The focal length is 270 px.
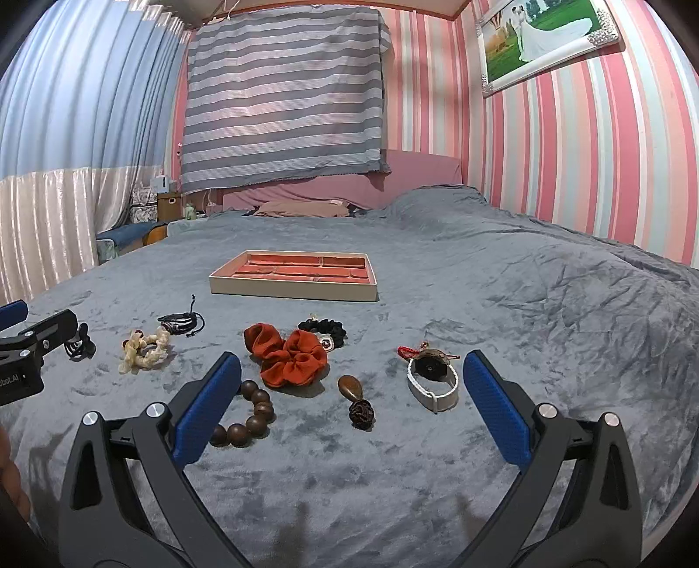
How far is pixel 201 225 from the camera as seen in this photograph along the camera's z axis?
1337mm

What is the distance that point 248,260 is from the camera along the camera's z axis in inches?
28.02

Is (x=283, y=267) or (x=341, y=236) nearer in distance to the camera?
(x=283, y=267)

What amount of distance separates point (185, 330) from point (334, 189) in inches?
73.81

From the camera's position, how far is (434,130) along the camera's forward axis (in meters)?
2.05

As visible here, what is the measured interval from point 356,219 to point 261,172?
92.0 cm

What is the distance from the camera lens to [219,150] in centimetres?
188.0

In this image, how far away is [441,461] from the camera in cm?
17.9

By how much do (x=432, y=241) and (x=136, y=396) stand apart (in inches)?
39.20

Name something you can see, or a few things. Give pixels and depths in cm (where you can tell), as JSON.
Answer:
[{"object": "orange scrunchie", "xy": [290, 358], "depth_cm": 28.6}, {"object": "white-strapped watch", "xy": [432, 380], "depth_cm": 29.9}, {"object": "wooden pendant", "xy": [351, 386], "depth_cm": 27.1}, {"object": "black scrunchie", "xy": [323, 329]}]

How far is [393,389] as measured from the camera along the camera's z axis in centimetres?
28.3

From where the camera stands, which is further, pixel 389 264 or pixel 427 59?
pixel 427 59

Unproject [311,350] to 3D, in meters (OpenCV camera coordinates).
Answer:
(-0.043, 0.082, 0.298)

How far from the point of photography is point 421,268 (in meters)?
0.71

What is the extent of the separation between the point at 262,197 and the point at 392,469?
2.16 meters

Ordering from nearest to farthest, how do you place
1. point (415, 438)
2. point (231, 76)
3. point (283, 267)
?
point (415, 438) → point (283, 267) → point (231, 76)

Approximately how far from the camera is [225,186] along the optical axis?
1966 mm

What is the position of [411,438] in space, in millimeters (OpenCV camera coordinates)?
(57, 146, 211)
